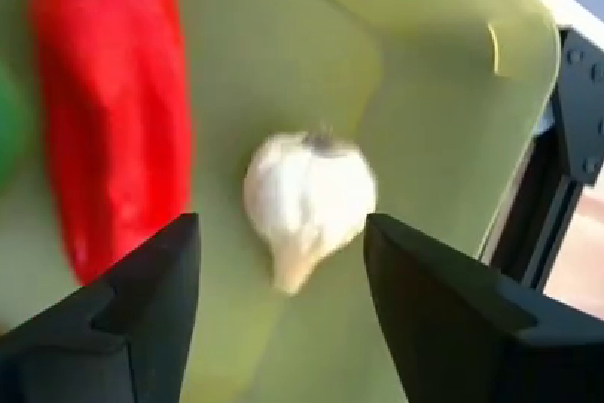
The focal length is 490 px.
In an unmirrored copy of the camera image, which side of the white garlic bulb would the glossy red pepper at (106, 72) appear on: left or right? Format: JSON -> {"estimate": "left"}
If the white garlic bulb were mistakenly moved to exactly where the glossy red pepper at (106, 72) is, would it shift to the left or right? Format: JSON -> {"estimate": "left"}
